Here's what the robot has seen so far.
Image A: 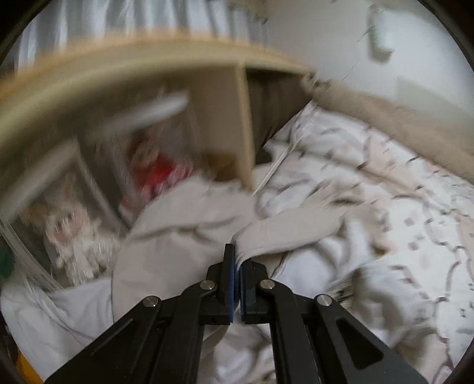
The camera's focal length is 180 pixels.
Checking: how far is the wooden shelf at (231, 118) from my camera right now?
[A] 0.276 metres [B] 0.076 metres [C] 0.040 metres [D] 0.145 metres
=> A
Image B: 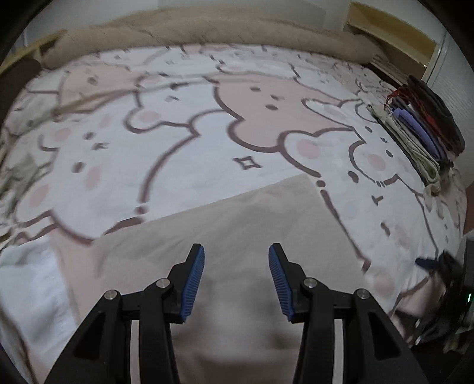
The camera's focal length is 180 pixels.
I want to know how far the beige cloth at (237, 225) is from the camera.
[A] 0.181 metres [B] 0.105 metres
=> A
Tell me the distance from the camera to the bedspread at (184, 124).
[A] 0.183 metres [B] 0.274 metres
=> B
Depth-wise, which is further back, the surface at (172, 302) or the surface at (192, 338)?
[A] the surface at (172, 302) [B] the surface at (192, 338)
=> B
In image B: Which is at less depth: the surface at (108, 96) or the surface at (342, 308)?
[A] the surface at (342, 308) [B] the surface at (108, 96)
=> A
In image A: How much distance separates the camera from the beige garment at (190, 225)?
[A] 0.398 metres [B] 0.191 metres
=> B
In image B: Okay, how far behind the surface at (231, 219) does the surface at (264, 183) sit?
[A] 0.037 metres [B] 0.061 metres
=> A
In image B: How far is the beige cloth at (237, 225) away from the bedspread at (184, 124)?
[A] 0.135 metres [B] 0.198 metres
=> B
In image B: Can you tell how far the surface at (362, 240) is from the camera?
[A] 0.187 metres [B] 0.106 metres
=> A
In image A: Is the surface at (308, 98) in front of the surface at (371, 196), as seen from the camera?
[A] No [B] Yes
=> A
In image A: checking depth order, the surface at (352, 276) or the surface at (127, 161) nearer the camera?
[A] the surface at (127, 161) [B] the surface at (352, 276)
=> B
